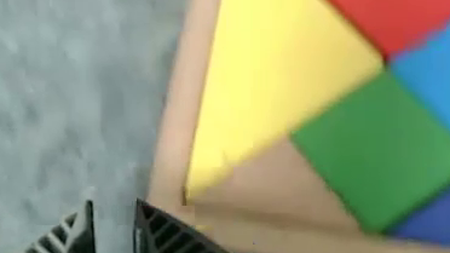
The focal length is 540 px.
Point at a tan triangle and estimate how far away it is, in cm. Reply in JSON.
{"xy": [272, 183], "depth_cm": 14.0}
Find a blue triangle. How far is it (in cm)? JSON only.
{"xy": [442, 70], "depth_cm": 14.4}
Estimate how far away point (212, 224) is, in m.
0.15
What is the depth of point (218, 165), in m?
0.14
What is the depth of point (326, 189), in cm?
14.0
